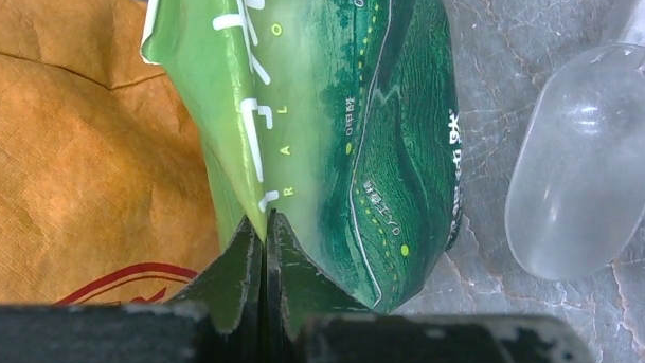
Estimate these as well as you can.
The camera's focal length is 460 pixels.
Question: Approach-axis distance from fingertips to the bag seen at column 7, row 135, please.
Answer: About 6.4 cm

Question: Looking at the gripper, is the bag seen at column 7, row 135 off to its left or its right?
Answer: Left

